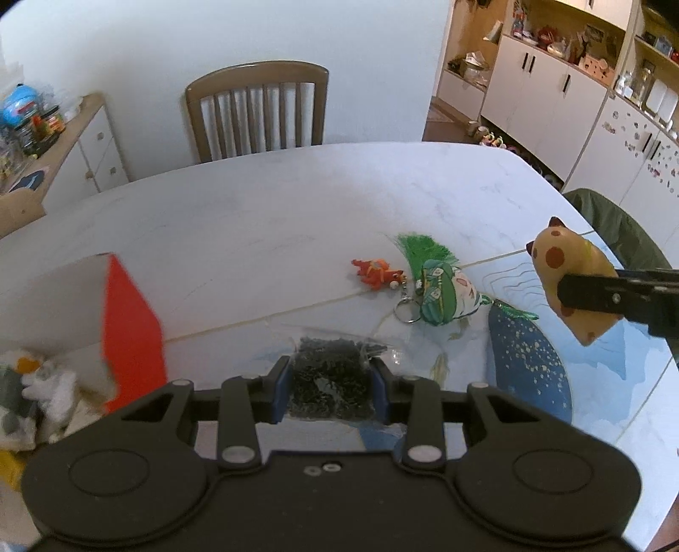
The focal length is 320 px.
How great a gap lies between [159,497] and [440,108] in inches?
125.25

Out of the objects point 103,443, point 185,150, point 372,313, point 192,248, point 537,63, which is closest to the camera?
point 103,443

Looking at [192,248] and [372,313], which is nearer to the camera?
[372,313]

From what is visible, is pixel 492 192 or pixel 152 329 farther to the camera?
pixel 492 192

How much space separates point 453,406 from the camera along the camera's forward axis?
0.088 meters

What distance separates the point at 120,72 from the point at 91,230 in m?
0.746

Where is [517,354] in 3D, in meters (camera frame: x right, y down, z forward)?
(0.194, 0.068, 0.290)

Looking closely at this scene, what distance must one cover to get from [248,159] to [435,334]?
0.378 meters

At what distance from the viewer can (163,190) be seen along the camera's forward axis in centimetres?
40.9

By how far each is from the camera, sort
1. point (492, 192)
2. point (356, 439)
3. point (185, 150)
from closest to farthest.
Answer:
point (356, 439)
point (492, 192)
point (185, 150)

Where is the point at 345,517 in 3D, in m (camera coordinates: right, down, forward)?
(0.002, 0.039, 0.044)

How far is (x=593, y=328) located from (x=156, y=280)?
1.285ft

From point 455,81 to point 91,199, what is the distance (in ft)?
9.621

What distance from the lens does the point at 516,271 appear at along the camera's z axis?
361 mm

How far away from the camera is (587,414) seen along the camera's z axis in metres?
0.247

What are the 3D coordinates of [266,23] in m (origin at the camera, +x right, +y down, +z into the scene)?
(-0.213, -0.848, 0.726)

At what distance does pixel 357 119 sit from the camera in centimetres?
114.3

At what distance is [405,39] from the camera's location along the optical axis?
35.35 inches

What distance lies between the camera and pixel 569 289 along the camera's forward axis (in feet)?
0.453

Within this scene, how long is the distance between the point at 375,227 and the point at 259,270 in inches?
5.98

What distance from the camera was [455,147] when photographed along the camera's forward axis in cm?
54.0

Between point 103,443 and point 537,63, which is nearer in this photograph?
point 103,443

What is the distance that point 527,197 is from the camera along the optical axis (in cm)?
47.1
